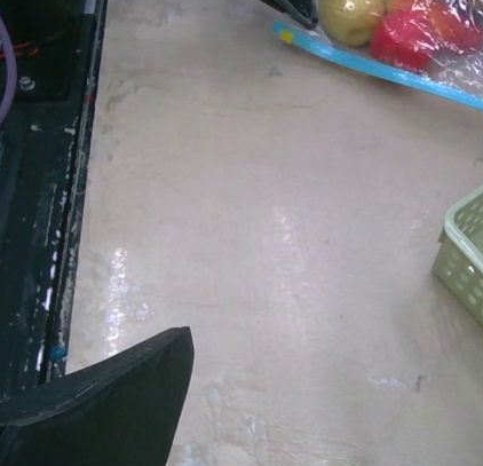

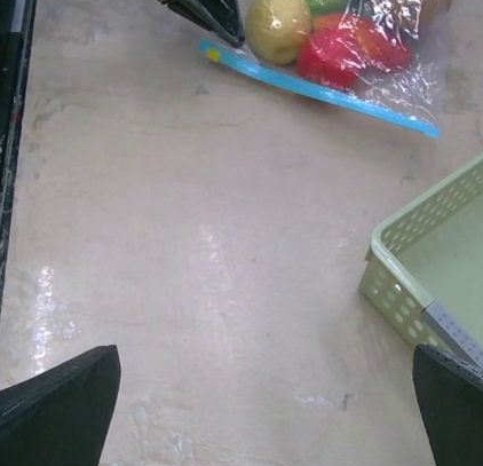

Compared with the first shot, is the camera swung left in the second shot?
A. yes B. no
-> B.
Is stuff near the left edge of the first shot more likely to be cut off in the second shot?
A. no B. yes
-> B.
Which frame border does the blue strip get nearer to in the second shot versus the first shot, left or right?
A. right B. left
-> B.
